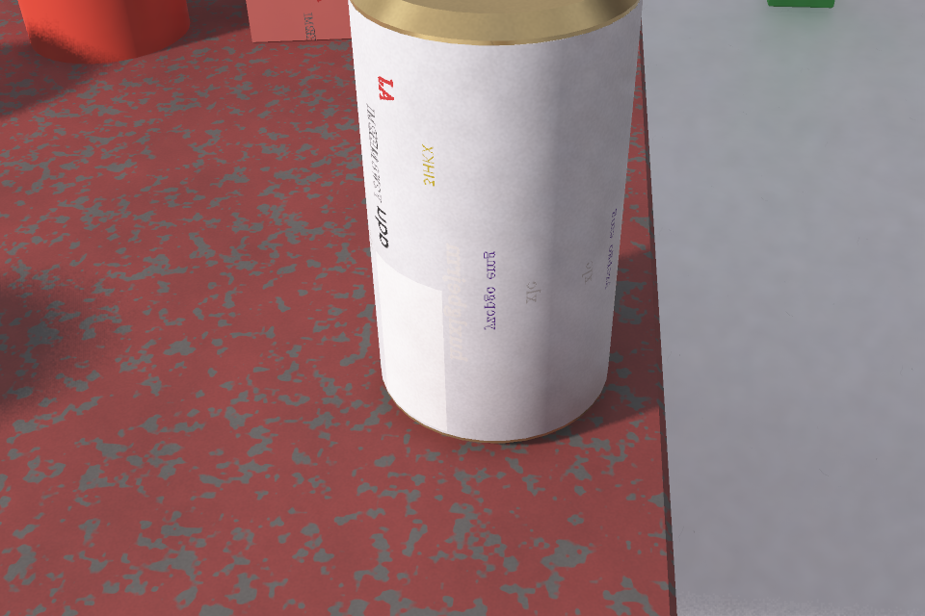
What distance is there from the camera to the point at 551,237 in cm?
23.5

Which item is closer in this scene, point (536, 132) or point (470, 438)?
point (536, 132)

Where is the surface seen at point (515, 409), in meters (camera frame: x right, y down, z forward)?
(0.014, 0.026, 0.267)

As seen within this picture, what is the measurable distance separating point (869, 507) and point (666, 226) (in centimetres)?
63.0

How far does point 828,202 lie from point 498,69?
66.33 inches

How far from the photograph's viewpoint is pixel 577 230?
238mm

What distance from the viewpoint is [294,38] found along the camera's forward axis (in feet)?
1.60

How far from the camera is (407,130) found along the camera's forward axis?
223 mm

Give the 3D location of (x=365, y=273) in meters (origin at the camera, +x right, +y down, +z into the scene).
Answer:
(-0.032, -0.011, 0.342)

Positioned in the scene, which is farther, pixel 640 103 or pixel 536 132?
pixel 640 103

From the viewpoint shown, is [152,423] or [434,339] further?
[152,423]

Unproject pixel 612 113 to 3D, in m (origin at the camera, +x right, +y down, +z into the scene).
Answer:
(0.033, -0.043, 0.226)

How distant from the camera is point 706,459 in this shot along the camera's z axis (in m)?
1.30

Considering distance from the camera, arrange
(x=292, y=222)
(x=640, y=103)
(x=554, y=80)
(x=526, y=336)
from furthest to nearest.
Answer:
(x=640, y=103)
(x=292, y=222)
(x=526, y=336)
(x=554, y=80)

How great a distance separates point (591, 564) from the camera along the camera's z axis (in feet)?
0.81

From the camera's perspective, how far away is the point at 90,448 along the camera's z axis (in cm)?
28.1

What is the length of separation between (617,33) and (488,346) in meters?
0.08

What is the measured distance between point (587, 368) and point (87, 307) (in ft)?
0.54

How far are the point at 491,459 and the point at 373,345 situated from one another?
60mm

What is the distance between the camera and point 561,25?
205 millimetres

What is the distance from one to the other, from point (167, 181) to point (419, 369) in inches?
6.81

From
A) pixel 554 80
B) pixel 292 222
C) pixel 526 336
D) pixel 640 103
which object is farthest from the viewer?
pixel 640 103

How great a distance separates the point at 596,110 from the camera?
22.1 centimetres
